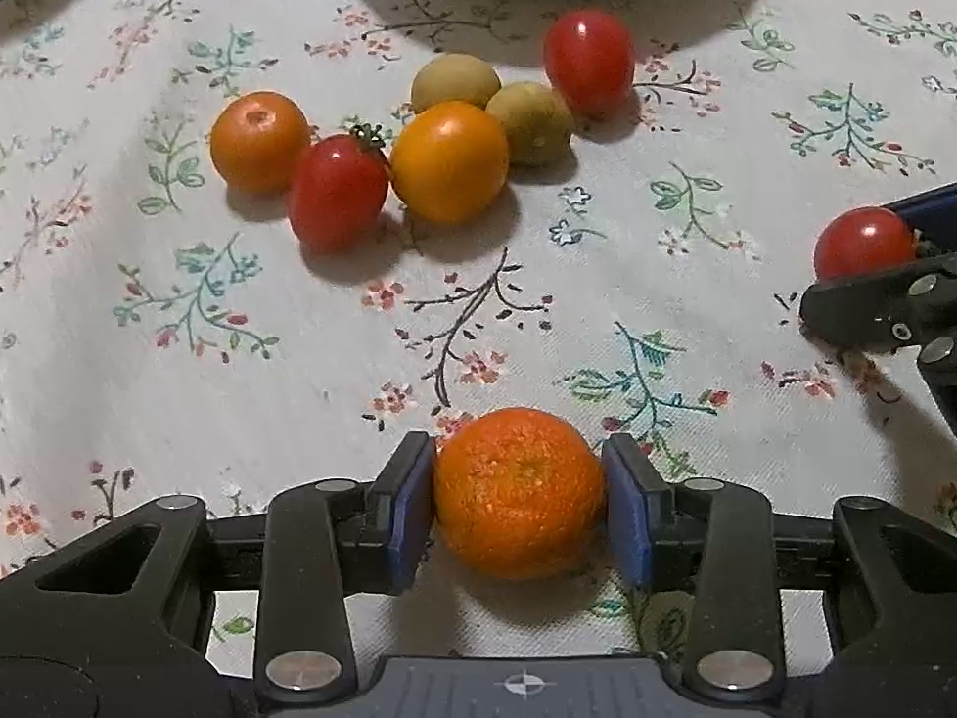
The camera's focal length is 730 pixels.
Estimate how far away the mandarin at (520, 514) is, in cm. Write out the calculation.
True span ≈ 3.4 cm
Endpoints: (520, 407), (520, 580)
Apparent span = 580 − 407 = 173 px
Distance from the camera = focal length × true span ÷ apparent span = 730 × 3.4 ÷ 173 = 14.3 cm
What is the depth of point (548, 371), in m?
0.187
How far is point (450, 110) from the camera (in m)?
0.202
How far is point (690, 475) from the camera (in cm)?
16.9
